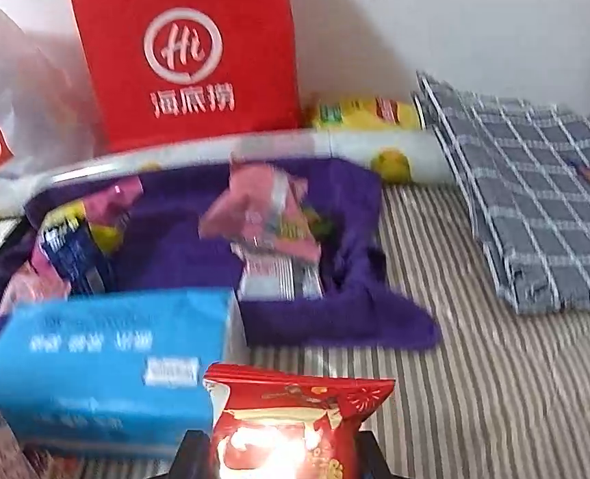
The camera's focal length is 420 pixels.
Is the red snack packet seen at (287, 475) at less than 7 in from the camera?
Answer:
yep
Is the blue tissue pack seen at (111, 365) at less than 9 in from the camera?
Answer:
yep
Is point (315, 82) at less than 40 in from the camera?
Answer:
yep
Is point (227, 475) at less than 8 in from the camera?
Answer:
yep
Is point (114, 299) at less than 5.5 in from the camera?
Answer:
nope
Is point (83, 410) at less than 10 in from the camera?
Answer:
yep
